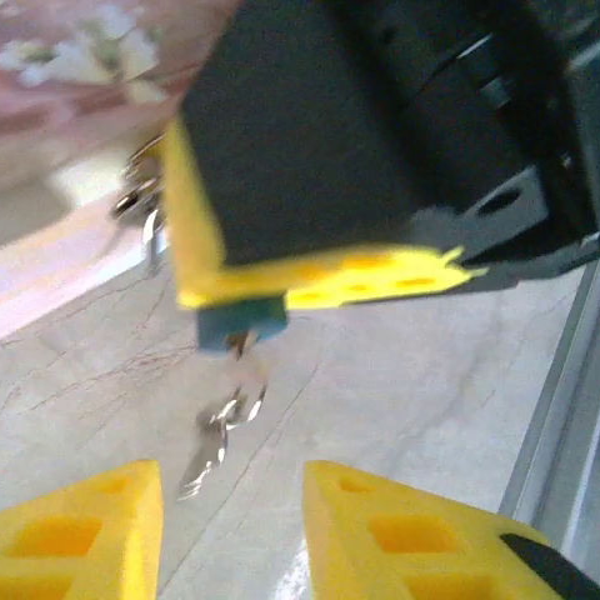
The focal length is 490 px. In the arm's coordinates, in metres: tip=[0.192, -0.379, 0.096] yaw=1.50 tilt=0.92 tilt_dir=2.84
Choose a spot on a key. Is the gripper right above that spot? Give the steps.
Key: at (208, 456)
Where the gripper would land: (165, 504)
Gap right in the image: about 0.015 m
Gap up in the image: about 0.015 m
Image right, in the arm's axes = (cos(yaw), sin(yaw)) = (cos(1.50), sin(1.50)) = (0.071, 0.997)
Image up, in the arm's axes = (-sin(yaw), cos(yaw)) = (-0.997, 0.071)
Move = gap right * image right + gap up * image up = 0.015 * (0.071, 0.997) + 0.015 * (-0.997, 0.071) = (-0.014, 0.016) m
New position = tip + move = (0.192, -0.379) + (-0.014, 0.016) = (0.178, -0.363) m
Distance to move = sqrt((-0.014)^2 + 0.016^2) = 0.021 m
Lined up (within 0.02 m)? 0.021 >= 0.02, so no
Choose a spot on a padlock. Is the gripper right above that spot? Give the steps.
Padlock: at (243, 323)
Where the gripper would land: (165, 504)
Gap right in the image: about 0.003 m
Gap up in the image: about 0.032 m
Image right, in the arm's axes = (cos(yaw), sin(yaw)) = (cos(1.50), sin(1.50)) = (0.071, 0.997)
Image up, in the arm's axes = (-sin(yaw), cos(yaw)) = (-0.997, 0.071)
Move = gap right * image right + gap up * image up = 0.003 * (0.071, 0.997) + 0.032 * (-0.997, 0.071) = (-0.032, 0.005) m
New position = tip + move = (0.192, -0.379) + (-0.032, 0.005) = (0.160, -0.374) m
Distance to move = sqrt((-0.032)^2 + 0.005^2) = 0.032 m
Lined up (within 0.02 m)? 0.032 >= 0.02, so no
